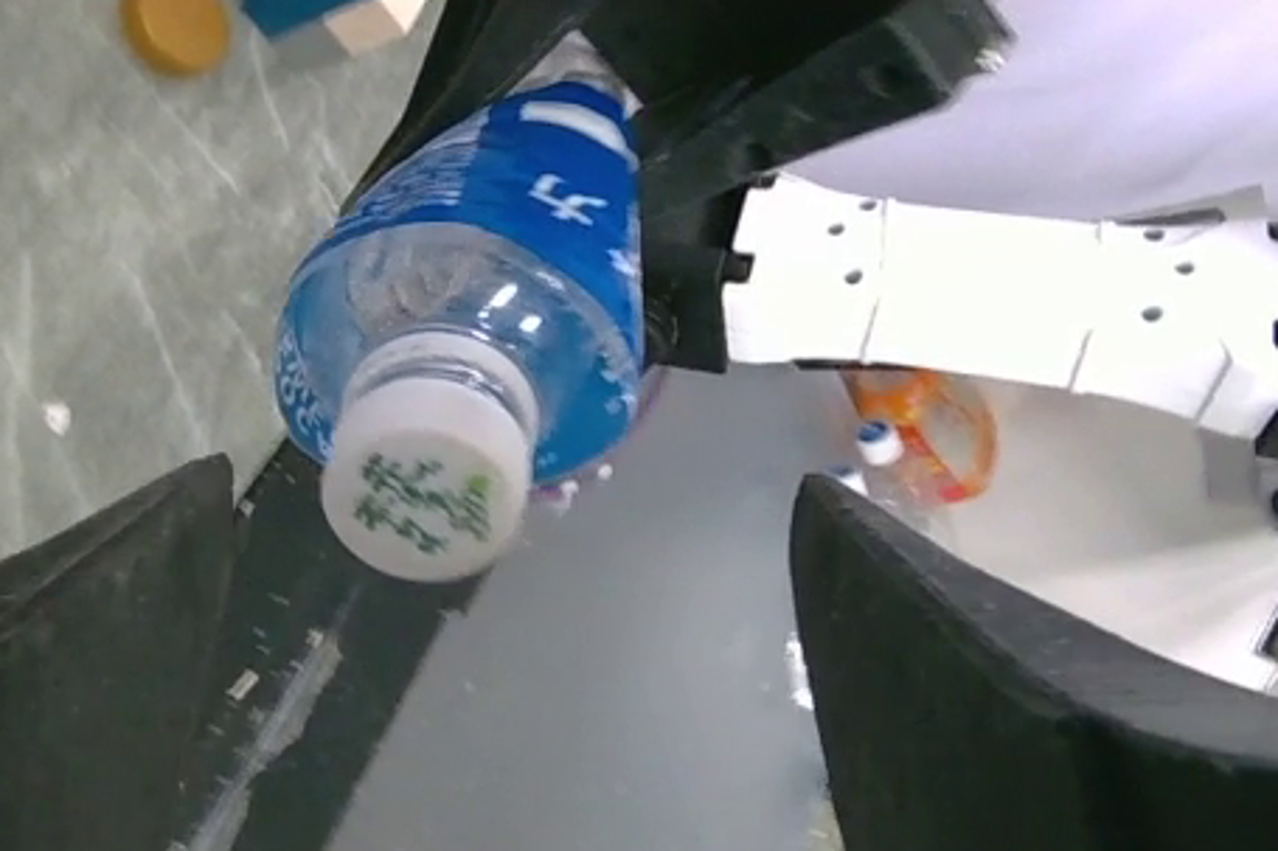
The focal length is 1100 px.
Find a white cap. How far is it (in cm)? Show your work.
Pixel: (431, 462)
Endpoints: (402, 577), (463, 335)
Size in pixels = √((463 - 402)² + (577 - 335)²) = 250 px
Real size ≈ 3.8 cm
Depth = focal length × real size / size in pixels = 1100 × 3.8 / 250 = 16.7 cm
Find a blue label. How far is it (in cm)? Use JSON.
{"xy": [537, 169], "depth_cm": 19.2}
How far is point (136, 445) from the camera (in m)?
0.385
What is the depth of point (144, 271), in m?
0.395
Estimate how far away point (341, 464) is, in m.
0.155
